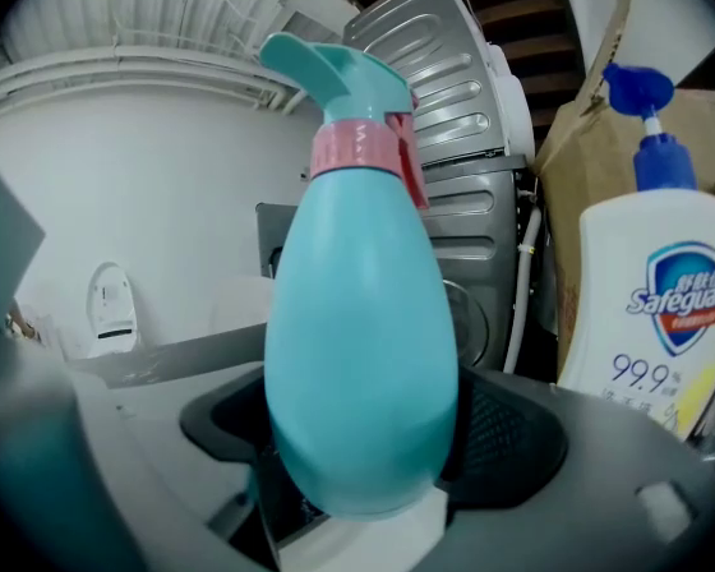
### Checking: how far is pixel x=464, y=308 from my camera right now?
~38.8 cm

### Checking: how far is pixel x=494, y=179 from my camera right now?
~29.2 cm

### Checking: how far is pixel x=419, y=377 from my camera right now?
~4.7 cm

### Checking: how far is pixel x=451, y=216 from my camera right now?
~37.1 cm

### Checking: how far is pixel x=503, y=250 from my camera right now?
~31.1 cm

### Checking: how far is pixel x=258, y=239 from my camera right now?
~151.8 cm

